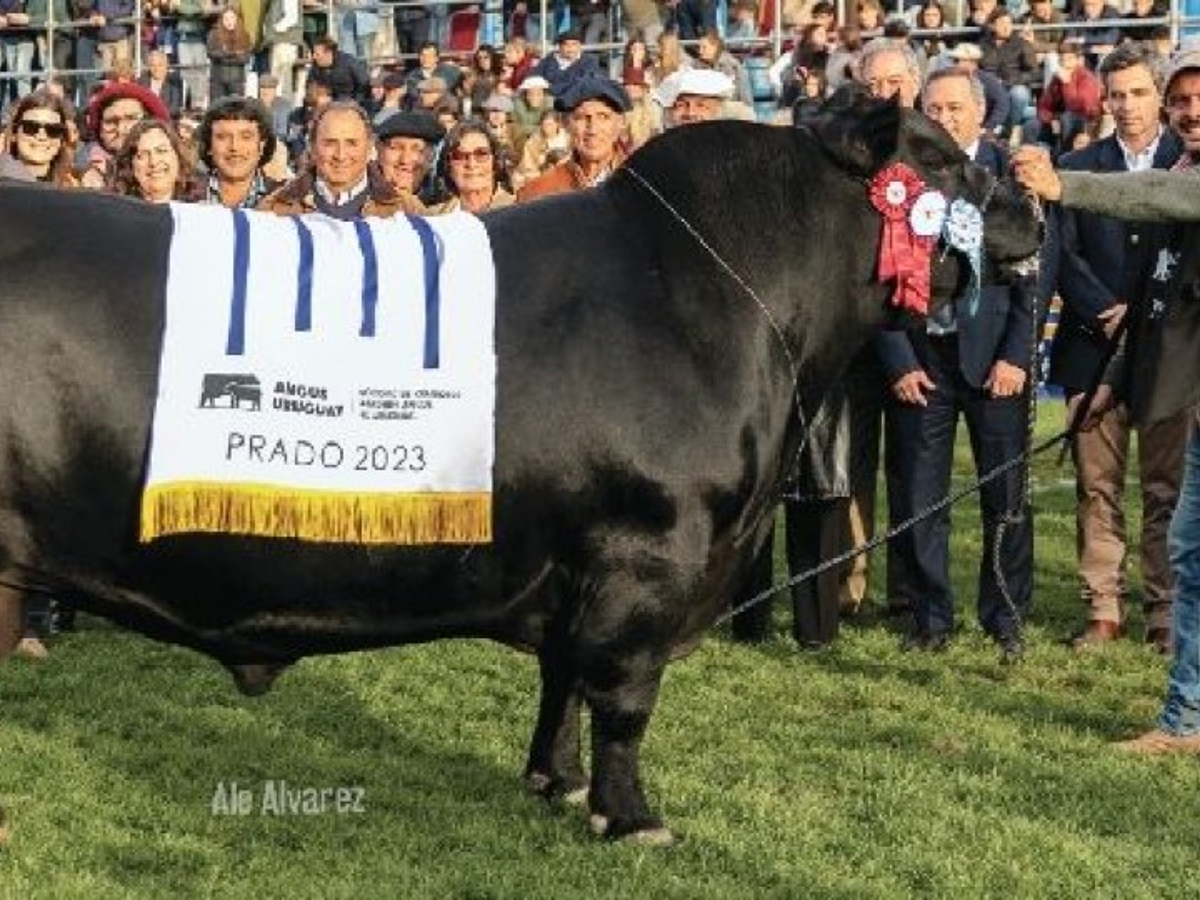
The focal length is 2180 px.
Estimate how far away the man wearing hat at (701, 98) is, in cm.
1028.9
